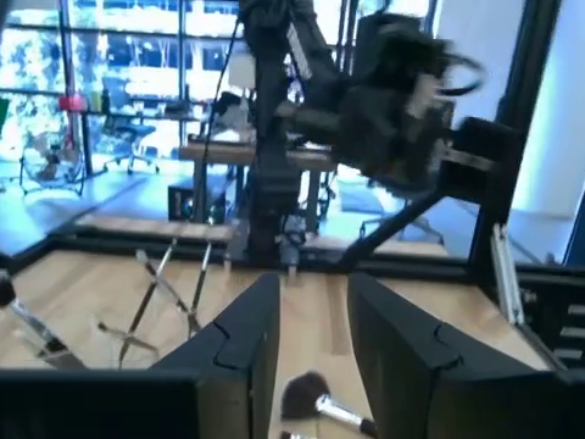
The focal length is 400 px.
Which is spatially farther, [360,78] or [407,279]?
[407,279]

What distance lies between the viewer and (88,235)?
71.0cm

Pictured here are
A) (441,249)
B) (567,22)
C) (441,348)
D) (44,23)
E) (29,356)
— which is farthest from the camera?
(44,23)

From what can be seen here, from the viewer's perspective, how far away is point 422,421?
0.213 feet

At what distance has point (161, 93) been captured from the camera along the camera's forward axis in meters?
4.047

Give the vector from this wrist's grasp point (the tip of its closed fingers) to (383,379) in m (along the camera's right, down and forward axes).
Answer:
(0.012, 0.013, -0.029)

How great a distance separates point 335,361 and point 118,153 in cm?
423.7

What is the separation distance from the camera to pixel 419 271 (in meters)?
0.670

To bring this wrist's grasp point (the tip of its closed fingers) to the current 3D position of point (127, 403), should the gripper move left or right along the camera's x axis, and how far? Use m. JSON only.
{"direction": "left", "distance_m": 0.022}

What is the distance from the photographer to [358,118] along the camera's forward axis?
32.0cm

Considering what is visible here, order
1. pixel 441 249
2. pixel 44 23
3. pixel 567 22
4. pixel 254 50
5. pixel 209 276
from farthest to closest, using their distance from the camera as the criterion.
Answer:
pixel 44 23
pixel 567 22
pixel 441 249
pixel 209 276
pixel 254 50

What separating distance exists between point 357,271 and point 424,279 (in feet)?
0.373

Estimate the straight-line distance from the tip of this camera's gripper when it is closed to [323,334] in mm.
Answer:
412

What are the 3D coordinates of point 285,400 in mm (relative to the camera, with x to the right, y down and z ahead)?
(-7, 174, 377)

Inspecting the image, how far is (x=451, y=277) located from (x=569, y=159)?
11.853ft

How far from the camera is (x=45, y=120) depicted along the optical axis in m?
3.940

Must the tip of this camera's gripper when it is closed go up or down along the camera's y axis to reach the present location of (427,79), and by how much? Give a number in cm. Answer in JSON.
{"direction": "up", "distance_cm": 13.2}

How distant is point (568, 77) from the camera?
3433 mm

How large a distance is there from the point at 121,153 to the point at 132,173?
262 mm

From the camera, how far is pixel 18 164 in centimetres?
389.1

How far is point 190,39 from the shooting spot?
154.61 inches

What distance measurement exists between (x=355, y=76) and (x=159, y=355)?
1.161ft

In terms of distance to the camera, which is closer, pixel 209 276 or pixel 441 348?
pixel 441 348

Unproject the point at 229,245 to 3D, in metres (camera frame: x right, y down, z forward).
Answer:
(-0.112, 0.047, 0.699)

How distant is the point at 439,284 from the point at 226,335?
25.68 inches

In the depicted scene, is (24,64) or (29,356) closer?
(29,356)

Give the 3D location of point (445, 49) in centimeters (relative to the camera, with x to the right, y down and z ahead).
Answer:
(12.2, -13.6, 31.9)
